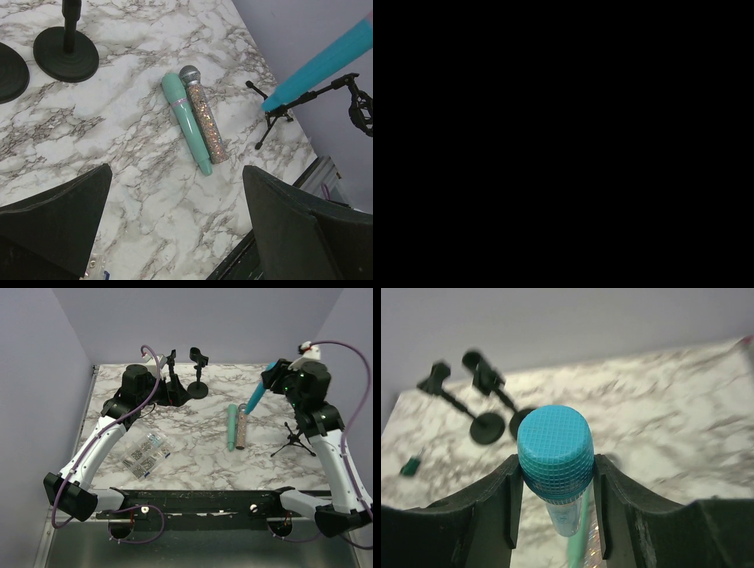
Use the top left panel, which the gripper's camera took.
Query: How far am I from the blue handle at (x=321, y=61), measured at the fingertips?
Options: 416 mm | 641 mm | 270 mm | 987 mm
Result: 270 mm
